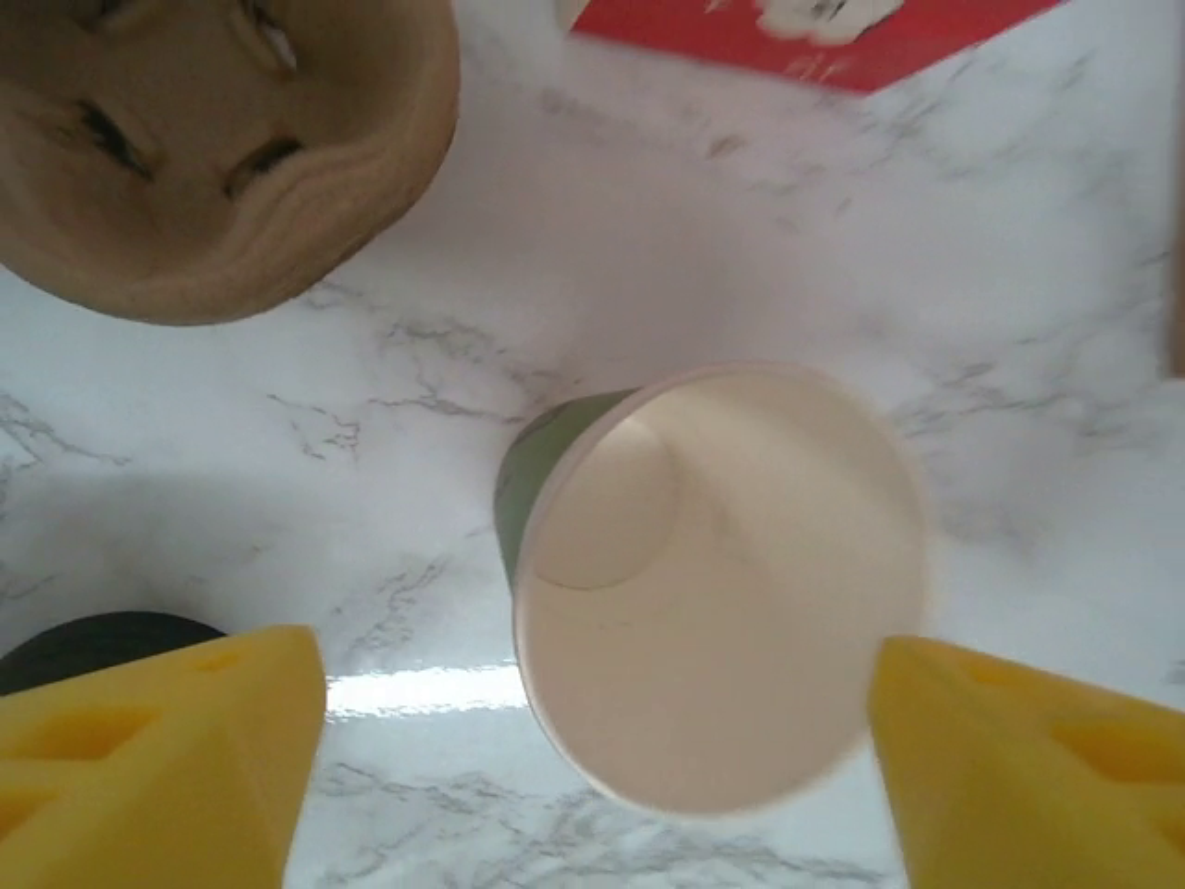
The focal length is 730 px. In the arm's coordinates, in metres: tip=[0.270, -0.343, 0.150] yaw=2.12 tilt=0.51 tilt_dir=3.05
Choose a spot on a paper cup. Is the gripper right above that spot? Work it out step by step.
Paper cup: at (713, 532)
Spot straight below the gripper: (459, 486)
Offset right in the picture ≈ 0.077 m
Offset up in the picture ≈ -0.014 m
Picture right, in the arm's axes = (cos(yaw), sin(yaw)) = (cos(2.12), sin(2.12)) = (-0.522, 0.853)
Picture up, in the arm's axes = (-sin(yaw), cos(yaw)) = (-0.853, -0.522)
Move = offset right × picture right + offset up × picture up = 0.077 × (-0.522, 0.853) + (-0.014) × (-0.853, -0.522) = (-0.028, 0.073) m
New position = tip + move = (0.270, -0.343) + (-0.028, 0.073) = (0.242, -0.270) m
Distance to move = √((-0.028)² + 0.073²) = 0.078 m
Lined up (within 0.02 m)? 0.078 ≥ 0.02, so no
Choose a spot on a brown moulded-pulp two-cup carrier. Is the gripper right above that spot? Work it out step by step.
Brown moulded-pulp two-cup carrier: at (204, 152)
Spot straight below the gripper: (459, 486)
Offset right in the picture ≈ -0.064 m
Offset up in the picture ≈ 0.089 m
Picture right, in the arm's axes = (cos(yaw), sin(yaw)) = (cos(2.12), sin(2.12)) = (-0.522, 0.853)
Picture up, in the arm's axes = (-sin(yaw), cos(yaw)) = (-0.853, -0.522)
Move = offset right × picture right + offset up × picture up = -0.064 × (-0.522, 0.853) + 0.089 × (-0.853, -0.522) = (-0.043, -0.101) m
New position = tip + move = (0.270, -0.343) + (-0.043, -0.101) = (0.227, -0.444) m
Distance to move = √((-0.043)² + (-0.101)²) = 0.110 m
Lined up (within 0.02 m)? 0.110 ≥ 0.02, so no
